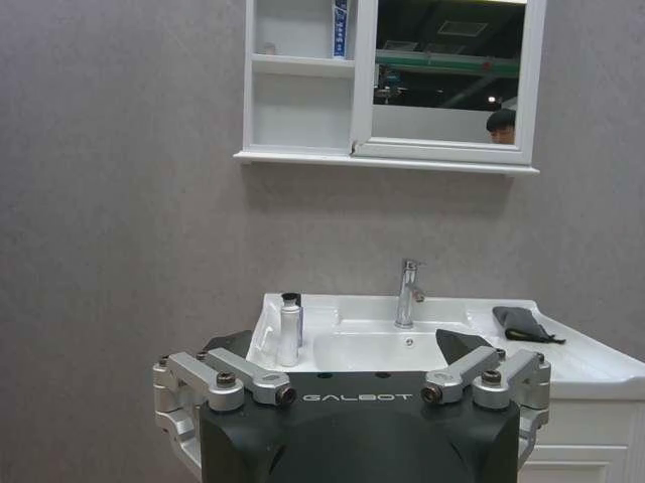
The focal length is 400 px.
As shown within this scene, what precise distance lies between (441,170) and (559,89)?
0.451 m

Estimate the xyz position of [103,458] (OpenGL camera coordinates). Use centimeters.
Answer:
(-65.5, -62.9, -116.7)

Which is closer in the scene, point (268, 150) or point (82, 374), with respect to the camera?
point (268, 150)

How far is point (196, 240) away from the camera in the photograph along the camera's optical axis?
1.091 metres

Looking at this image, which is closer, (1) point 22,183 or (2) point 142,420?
(1) point 22,183

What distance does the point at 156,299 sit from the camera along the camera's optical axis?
3.631 ft

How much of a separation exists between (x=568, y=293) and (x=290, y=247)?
32.93 inches

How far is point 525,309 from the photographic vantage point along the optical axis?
1107 millimetres

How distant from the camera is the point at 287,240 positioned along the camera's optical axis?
1.104m

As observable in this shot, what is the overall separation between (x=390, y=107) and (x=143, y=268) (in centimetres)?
79.1

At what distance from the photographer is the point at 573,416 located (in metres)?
0.735

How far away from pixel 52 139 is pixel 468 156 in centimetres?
108.6

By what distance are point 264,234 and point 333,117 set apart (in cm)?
36.8

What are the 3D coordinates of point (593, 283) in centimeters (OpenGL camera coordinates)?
(80.3, -10.9, -117.5)

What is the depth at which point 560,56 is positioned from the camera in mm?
1091

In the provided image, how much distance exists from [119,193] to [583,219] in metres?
1.312

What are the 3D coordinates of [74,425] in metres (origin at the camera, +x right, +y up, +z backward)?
(-0.730, -0.522, -1.149)

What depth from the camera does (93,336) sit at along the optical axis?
1.114 m

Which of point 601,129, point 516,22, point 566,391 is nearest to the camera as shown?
point 566,391

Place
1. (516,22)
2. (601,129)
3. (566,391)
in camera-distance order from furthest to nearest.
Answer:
(601,129) → (516,22) → (566,391)

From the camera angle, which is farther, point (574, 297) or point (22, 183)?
point (574, 297)

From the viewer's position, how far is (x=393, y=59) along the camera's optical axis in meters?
0.990

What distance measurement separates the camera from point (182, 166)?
1.064 metres
